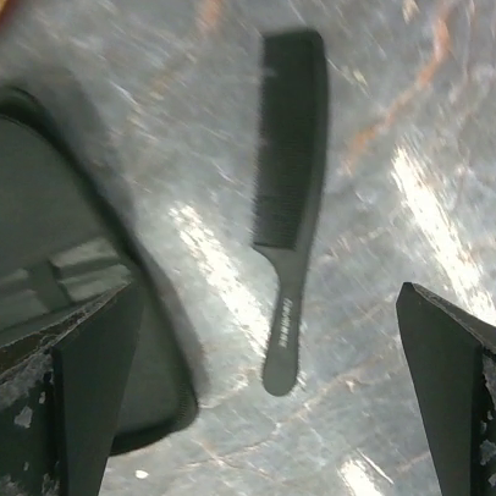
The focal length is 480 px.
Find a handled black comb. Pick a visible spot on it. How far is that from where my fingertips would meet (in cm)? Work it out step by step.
Where the fingertips would meet: at (268, 295), depth ≈ 14.9 cm
Handled black comb: at (295, 89), depth ≈ 24.1 cm
Forward = object depth − fingertip depth = 24.1 − 14.9 = 9.2 cm
Right of the fingertips ≈ 1.2 cm
Down from the fingertips ≈ -9.1 cm
Straight-line distance = √(forward² + right² + down²) = √(9.2² + 1.2² + (-9.1)²) = 13.0 cm
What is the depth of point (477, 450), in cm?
9.3
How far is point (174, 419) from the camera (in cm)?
28.2
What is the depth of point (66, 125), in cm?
26.0
